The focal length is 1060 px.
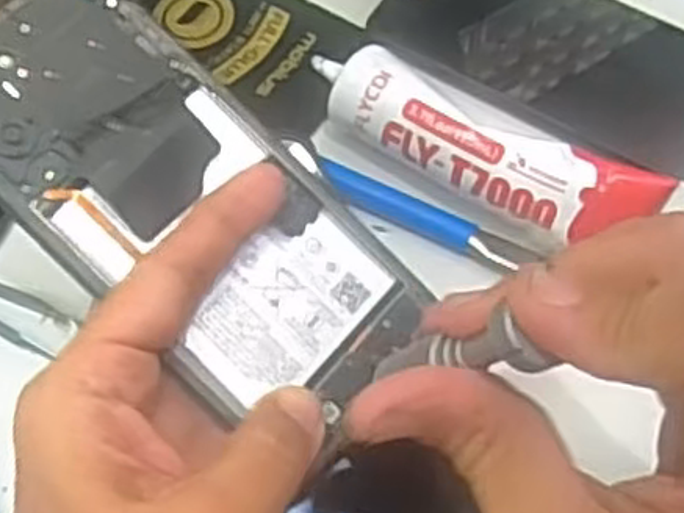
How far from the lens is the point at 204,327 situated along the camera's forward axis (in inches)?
12.22

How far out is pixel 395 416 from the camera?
23.8 cm

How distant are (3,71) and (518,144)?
18.6 cm

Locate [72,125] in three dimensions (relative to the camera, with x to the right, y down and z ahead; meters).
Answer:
(-0.081, -0.040, 0.313)

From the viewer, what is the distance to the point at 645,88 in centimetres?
96.7

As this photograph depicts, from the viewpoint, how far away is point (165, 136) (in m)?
0.320

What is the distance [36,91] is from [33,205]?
0.120 feet

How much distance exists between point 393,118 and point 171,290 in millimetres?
147

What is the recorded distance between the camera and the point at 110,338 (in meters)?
0.279

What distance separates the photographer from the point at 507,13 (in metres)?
0.778

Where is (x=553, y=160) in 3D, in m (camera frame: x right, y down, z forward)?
(0.077, -0.036, 0.388)

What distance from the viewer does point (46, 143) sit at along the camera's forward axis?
310 mm

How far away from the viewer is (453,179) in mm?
404

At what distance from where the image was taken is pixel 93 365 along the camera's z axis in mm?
276

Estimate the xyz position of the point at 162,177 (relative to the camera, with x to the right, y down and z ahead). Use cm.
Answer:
(-5.5, -2.4, 31.6)

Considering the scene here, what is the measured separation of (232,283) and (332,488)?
0.087 meters
